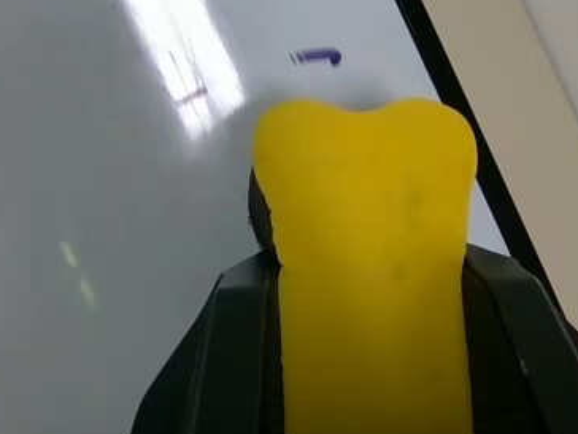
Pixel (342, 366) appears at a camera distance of 8 cm.
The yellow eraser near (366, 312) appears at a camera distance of 8 cm.
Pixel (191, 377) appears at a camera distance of 7 cm.
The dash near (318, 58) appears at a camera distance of 13 cm.
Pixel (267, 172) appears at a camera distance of 9 cm.
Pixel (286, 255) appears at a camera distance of 8 cm.
